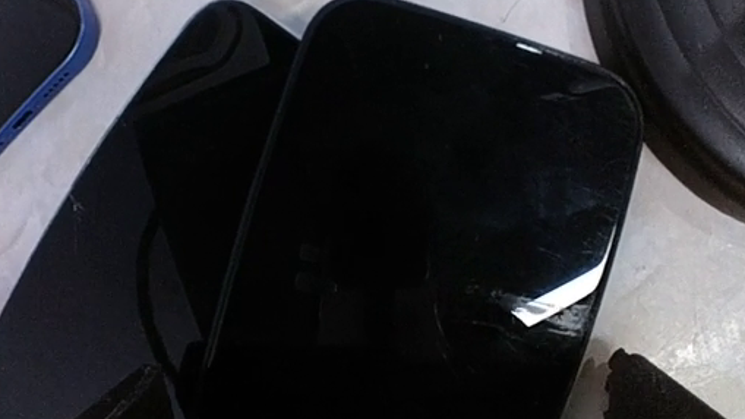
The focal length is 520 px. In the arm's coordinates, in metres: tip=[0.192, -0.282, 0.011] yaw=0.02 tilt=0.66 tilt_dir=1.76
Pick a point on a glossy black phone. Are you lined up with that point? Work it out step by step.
Glossy black phone: at (426, 245)
Spot straight below the gripper: (389, 395)
Error right in the picture ≈ 0.009 m
Error up in the picture ≈ 0.031 m
Picture right, in the arm's axes = (cos(yaw), sin(yaw)) = (cos(0.02), sin(0.02)) = (1.000, 0.020)
Picture up, in the arm's axes = (-sin(yaw), cos(yaw)) = (-0.020, 1.000)
Move = error right × picture right + error up × picture up = 0.009 × (1.000, 0.020) + 0.031 × (-0.020, 1.000) = (0.008, 0.031) m
Target = tip + move = (0.192, -0.282) + (0.008, 0.031) = (0.200, -0.251) m
Length of the move = √(0.008² + 0.031²) = 0.032 m
Lined up (within 0.02 m)? 0.032 ≥ 0.02, so no
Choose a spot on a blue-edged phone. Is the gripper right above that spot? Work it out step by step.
Blue-edged phone: at (9, 28)
Spot straight below the gripper: (389, 395)
Error right in the picture ≈ -0.114 m
Error up in the picture ≈ 0.091 m
Picture right, in the arm's axes = (cos(yaw), sin(yaw)) = (cos(0.02), sin(0.02)) = (1.000, 0.020)
Picture up, in the arm's axes = (-sin(yaw), cos(yaw)) = (-0.020, 1.000)
Move = error right × picture right + error up × picture up = -0.114 × (1.000, 0.020) + 0.091 × (-0.020, 1.000) = (-0.116, 0.089) m
Target = tip + move = (0.192, -0.282) + (-0.116, 0.089) = (0.076, -0.193) m
Length of the move = √((-0.116)² + 0.089²) = 0.146 m
Lined up (within 0.02 m)? 0.146 ≥ 0.02, so no
